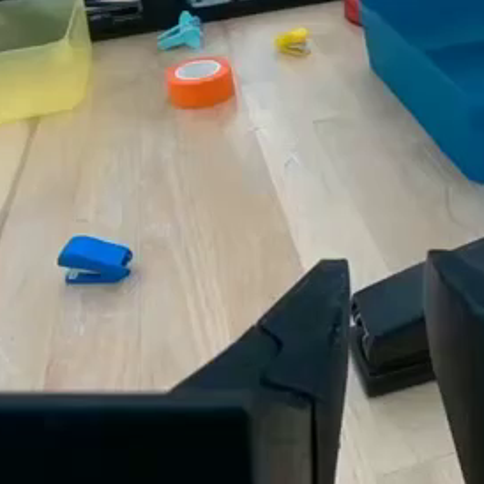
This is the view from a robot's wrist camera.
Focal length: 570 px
1. Suppose the yellow stapler and the orange tape swapped spots. In the image, which side of the orange tape would the yellow stapler then be on: right or left?
Left
2. If you cut out the yellow stapler and the orange tape and pasted them in a row reversing their left-to-right order, which would be leftmost, the orange tape or the yellow stapler?
The yellow stapler
